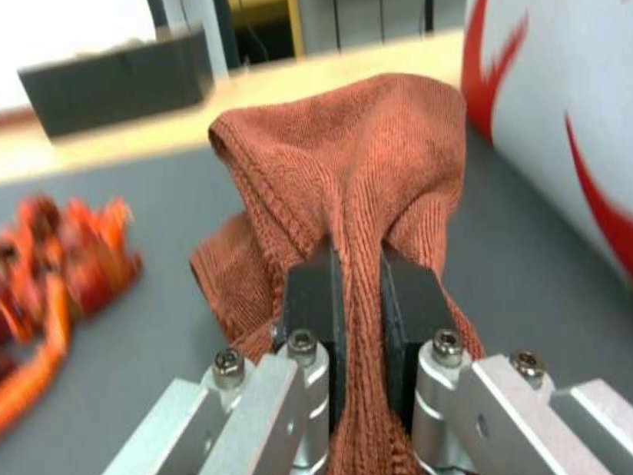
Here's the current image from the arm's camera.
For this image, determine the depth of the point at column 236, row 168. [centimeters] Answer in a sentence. Looking through the camera, the point at column 236, row 168 is about 16.4 cm away.
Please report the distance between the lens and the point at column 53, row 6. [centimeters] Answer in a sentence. Measured from the camera, the point at column 53, row 6 is 60.6 cm away.
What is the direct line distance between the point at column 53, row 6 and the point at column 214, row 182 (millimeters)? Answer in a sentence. The distance of the point at column 53, row 6 from the point at column 214, row 182 is about 480 mm.
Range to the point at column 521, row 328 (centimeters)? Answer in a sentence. From where the picture was taken, the point at column 521, row 328 is about 17.2 cm away.
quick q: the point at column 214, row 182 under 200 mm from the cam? No.
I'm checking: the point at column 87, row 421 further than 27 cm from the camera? No.
